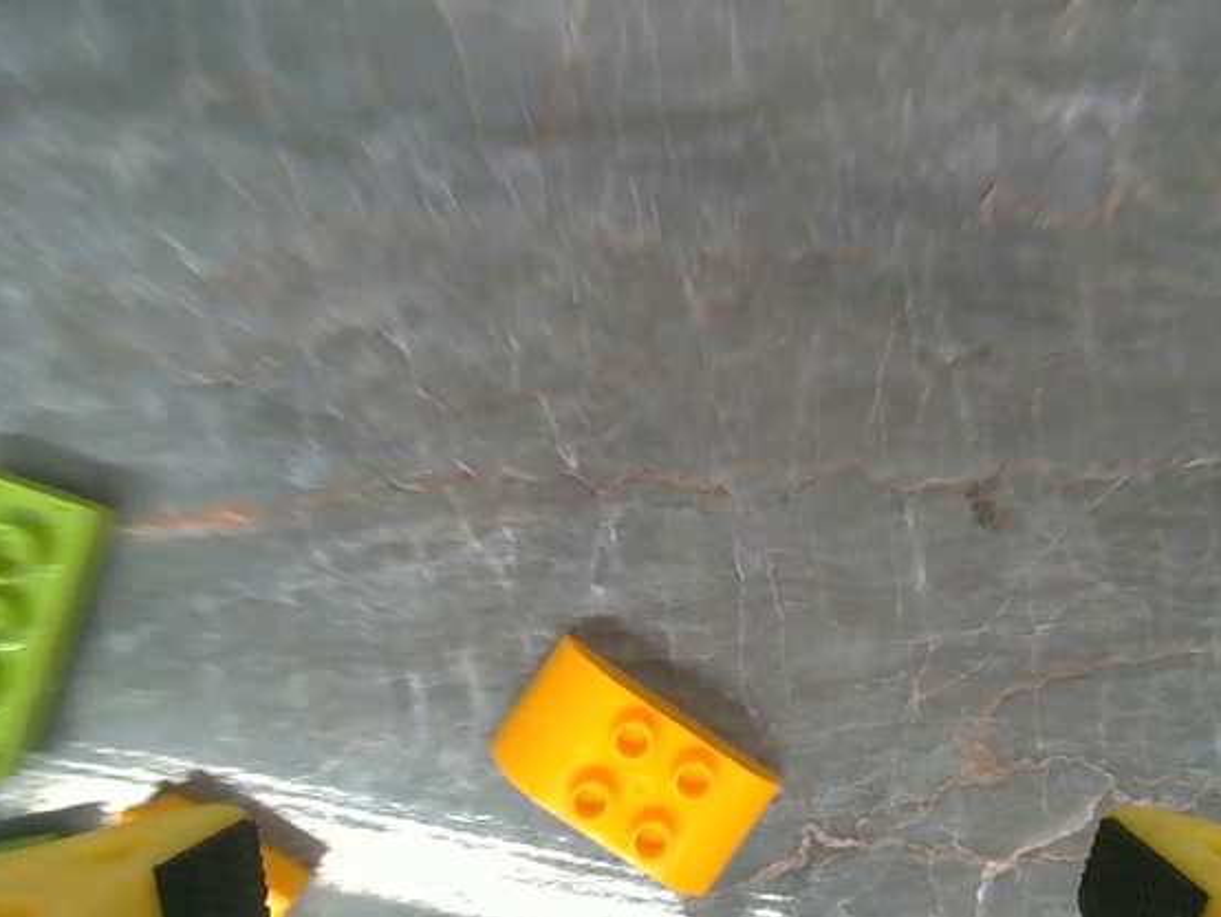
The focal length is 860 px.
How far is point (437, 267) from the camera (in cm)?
20.0
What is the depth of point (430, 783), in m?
0.205
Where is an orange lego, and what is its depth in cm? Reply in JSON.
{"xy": [589, 743], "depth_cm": 18.9}
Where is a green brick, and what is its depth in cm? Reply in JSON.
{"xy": [27, 538], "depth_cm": 18.5}
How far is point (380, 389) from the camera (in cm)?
20.0
